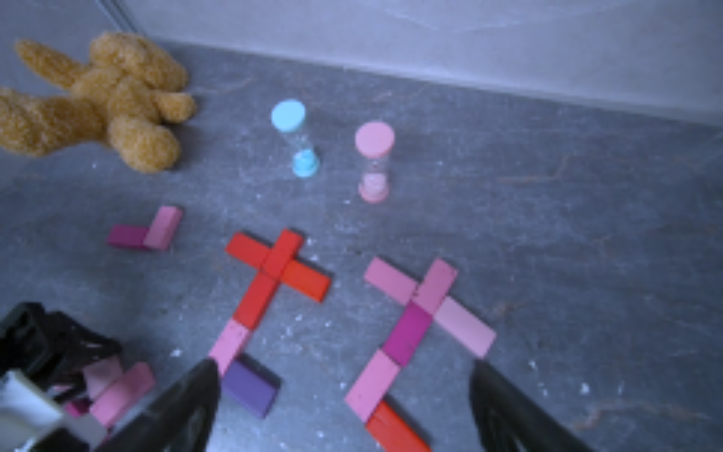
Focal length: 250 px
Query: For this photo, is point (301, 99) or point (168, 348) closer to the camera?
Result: Point (168, 348).
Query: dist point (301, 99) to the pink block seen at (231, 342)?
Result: ~38.8 cm.
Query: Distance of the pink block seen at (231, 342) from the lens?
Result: ~29.1 cm.
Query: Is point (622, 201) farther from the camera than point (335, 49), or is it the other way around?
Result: Point (335, 49).
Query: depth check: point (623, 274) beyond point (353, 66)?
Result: No.
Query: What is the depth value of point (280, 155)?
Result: ~41.7 cm.
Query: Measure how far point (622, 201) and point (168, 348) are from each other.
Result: ~59.7 cm.
